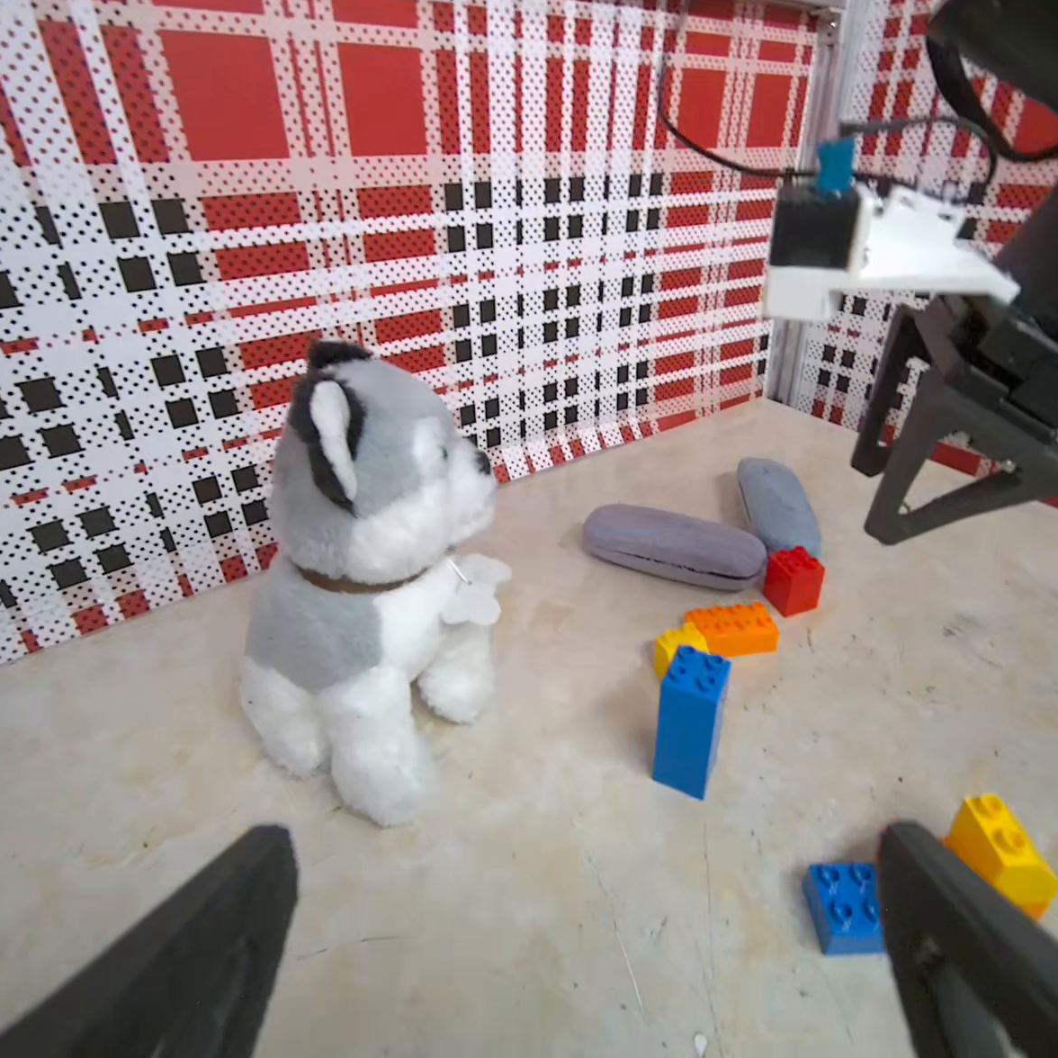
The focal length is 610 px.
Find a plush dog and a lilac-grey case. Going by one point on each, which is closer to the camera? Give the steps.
Plush dog: pixel (368, 614), depth ≈ 32.3 cm
Lilac-grey case: pixel (674, 546), depth ≈ 51.2 cm
Compare the depths: 32.3 < 51.2
Closer to the camera: plush dog
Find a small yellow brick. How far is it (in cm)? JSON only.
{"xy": [986, 838], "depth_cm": 27.3}
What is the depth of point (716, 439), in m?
0.767
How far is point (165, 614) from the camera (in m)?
0.491
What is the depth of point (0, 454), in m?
0.424
